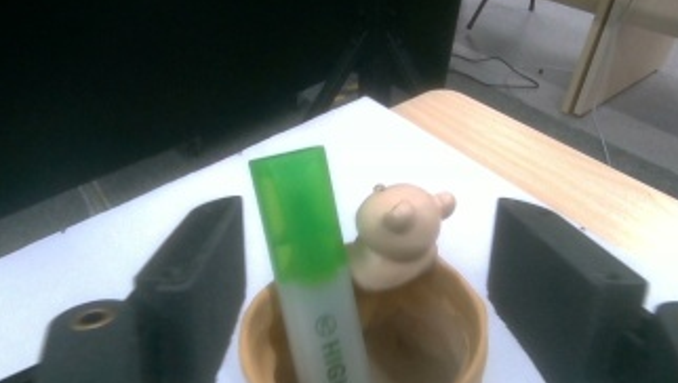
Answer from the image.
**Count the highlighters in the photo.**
There is one highlighter.

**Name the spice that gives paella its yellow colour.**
Saffron

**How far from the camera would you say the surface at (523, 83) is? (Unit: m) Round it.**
1.72

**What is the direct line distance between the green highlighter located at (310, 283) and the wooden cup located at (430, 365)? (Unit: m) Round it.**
0.06

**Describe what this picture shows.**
A robot gripper's dark fingers are on either side of a round tan container holding a green-capped highlighter, with a small animal figure on its rim, on a white surface.

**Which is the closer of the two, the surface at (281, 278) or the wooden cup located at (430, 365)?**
surface at (281, 278)

